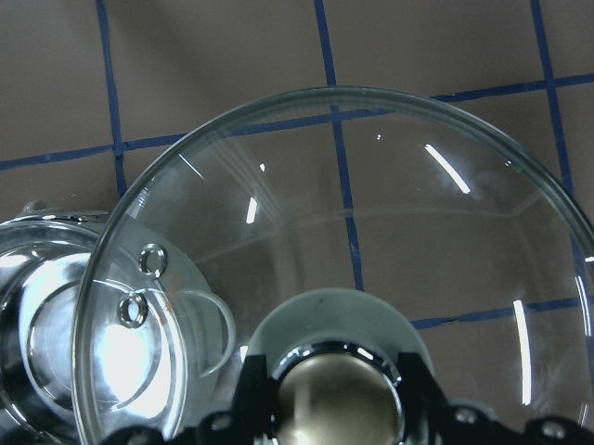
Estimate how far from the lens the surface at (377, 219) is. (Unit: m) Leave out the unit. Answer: 0.461
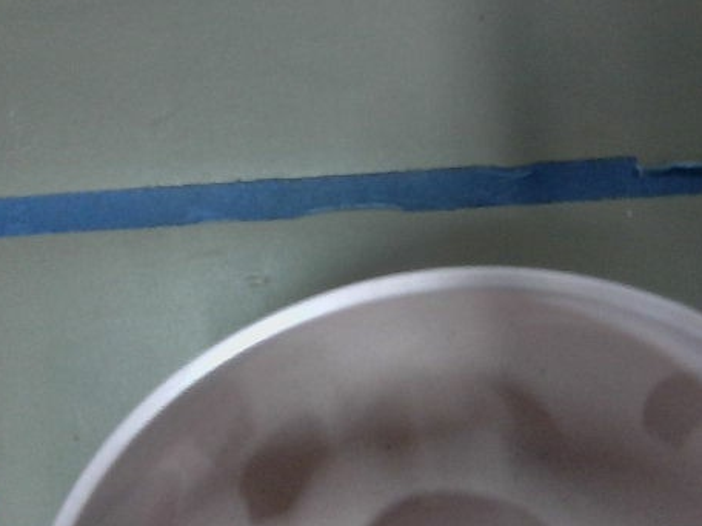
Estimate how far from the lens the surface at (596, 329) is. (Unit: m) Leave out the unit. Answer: 0.148
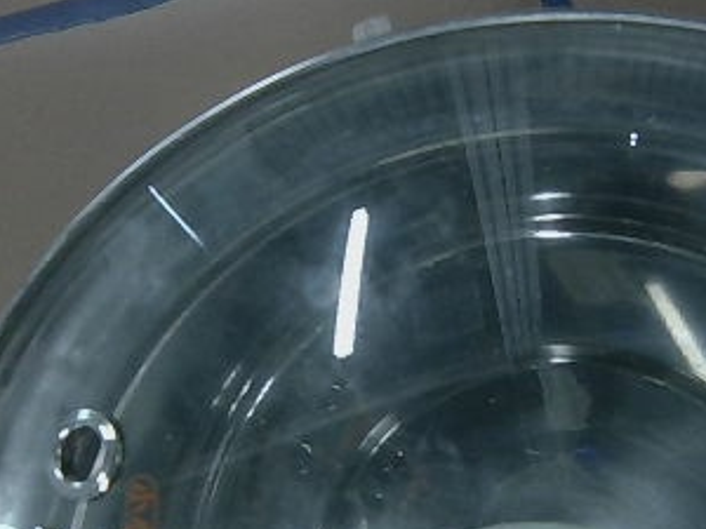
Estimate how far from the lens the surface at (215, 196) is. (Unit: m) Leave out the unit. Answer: 0.206
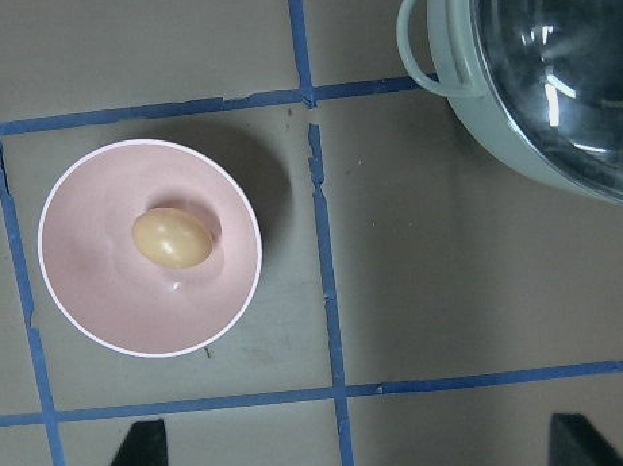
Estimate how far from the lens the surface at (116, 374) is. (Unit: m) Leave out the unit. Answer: 0.512
